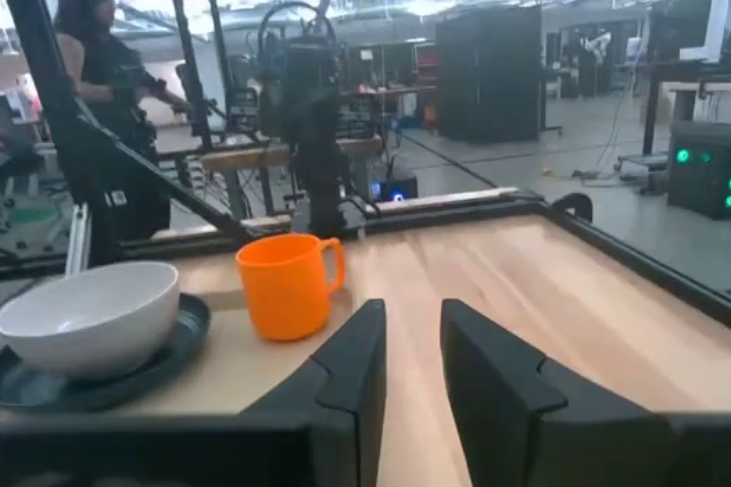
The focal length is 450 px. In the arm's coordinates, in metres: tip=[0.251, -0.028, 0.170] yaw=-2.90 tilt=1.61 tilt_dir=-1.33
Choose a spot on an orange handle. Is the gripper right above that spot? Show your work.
Orange handle: at (332, 242)
Going straight down, the gripper lands: below the image
Gap right in the image: about -0.073 m
Gap up in the image: about 0.382 m
Image right, in the arm's axes = (cos(yaw), sin(yaw)) = (cos(-2.90), sin(-2.90)) = (-0.971, -0.239)
Image up, in the arm's axes = (-sin(yaw), cos(yaw)) = (0.239, -0.971)
Move = gap right * image right + gap up * image up = -0.073 * (-0.971, -0.239) + 0.382 * (0.239, -0.971) = (0.162, -0.353) m
New position = tip + move = (0.251, -0.028) + (0.162, -0.353) = (0.413, -0.381) m
Distance to move = sqrt(0.162^2 + (-0.353)^2) = 0.388 m
Lined up (within 0.02 m)? 0.388 >= 0.02, so no
